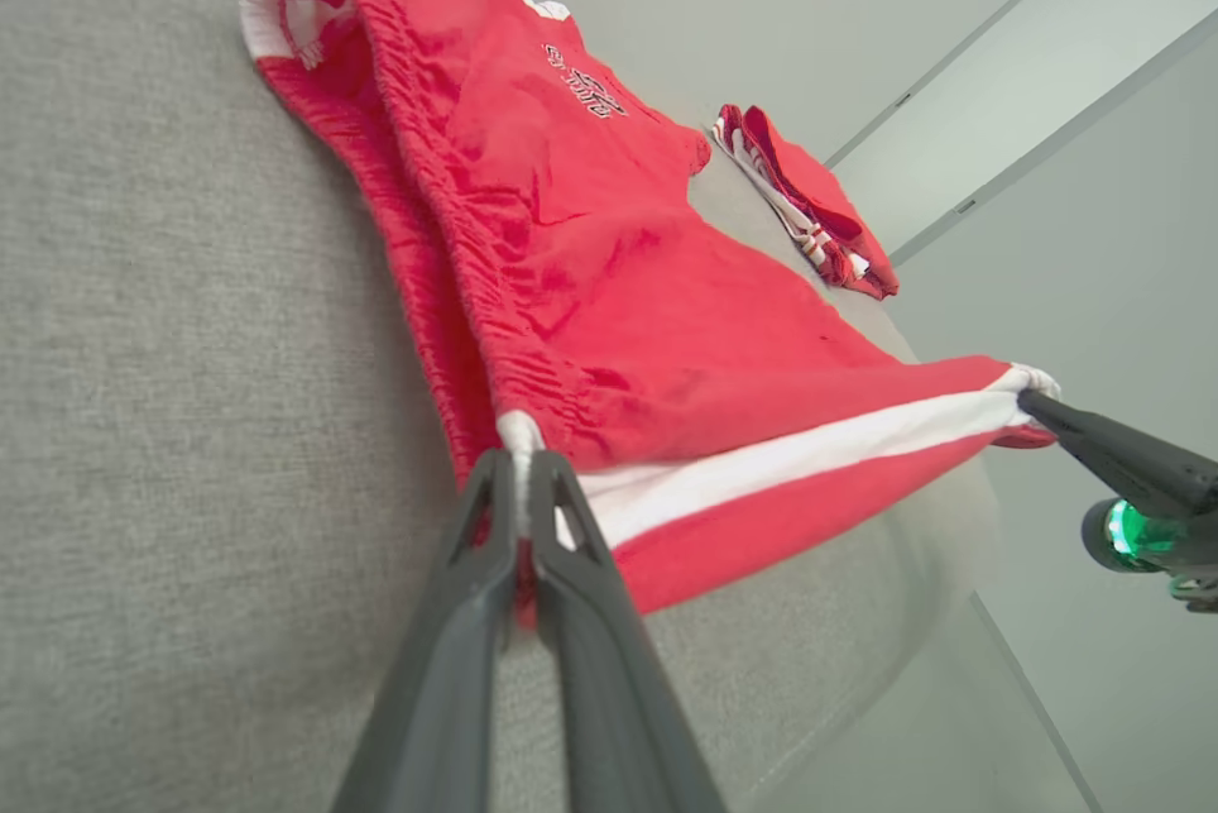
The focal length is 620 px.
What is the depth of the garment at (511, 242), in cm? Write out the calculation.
True span ≈ 24.9 cm
Edges: (245, 39), (870, 515)
Span in the image = √((870 − 245)² + (515 − 39)²) = 786 px
Depth = focal length × true span / span in the image = 620 × 24.9 / 786 = 19.6 cm
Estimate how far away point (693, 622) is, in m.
0.191
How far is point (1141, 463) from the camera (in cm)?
25.2
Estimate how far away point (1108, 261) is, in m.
1.000
